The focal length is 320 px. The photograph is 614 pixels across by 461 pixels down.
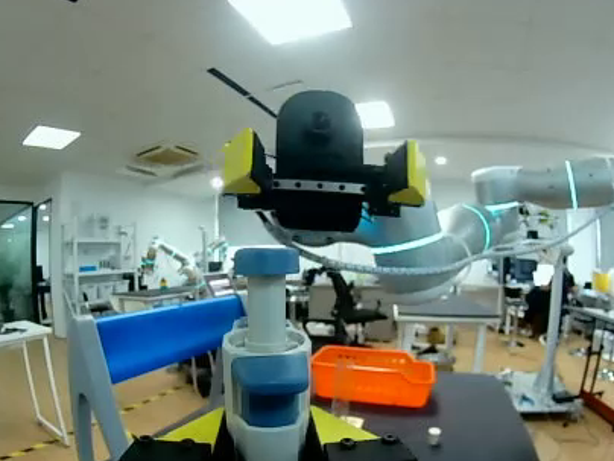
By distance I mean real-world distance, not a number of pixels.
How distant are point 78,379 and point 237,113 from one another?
10.866 ft

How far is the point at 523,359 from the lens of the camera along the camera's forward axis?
113.88 inches

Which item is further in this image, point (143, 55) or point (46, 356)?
point (143, 55)

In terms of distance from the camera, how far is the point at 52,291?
3.704 m

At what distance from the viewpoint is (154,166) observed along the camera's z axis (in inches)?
178.35

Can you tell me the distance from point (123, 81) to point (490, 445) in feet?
10.145

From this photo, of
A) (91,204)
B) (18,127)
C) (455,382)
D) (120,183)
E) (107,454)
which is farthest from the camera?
(120,183)

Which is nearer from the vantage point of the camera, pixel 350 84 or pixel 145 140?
pixel 350 84

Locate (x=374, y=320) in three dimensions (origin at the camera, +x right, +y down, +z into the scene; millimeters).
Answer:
(719, 909, 3224)

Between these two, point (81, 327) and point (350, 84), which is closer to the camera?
point (81, 327)

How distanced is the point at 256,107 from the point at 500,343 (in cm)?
414.1

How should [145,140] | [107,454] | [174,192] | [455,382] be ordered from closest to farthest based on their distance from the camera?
[455,382] → [107,454] → [145,140] → [174,192]

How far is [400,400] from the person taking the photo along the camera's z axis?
0.623 metres

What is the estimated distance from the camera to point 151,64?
2105 millimetres

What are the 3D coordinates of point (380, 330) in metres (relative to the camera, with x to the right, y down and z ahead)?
(0.988, 1.275, 4.010)

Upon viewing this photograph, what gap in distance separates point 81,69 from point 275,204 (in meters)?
2.714

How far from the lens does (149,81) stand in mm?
2334

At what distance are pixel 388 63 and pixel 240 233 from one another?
4.712m

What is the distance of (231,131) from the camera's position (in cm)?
367.0

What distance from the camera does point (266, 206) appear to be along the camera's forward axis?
0.750ft

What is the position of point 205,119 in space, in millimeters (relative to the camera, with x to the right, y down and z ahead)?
(-1047, -1244, 3260)

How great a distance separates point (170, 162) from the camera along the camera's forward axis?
4.435 metres

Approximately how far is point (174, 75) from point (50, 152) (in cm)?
235.5
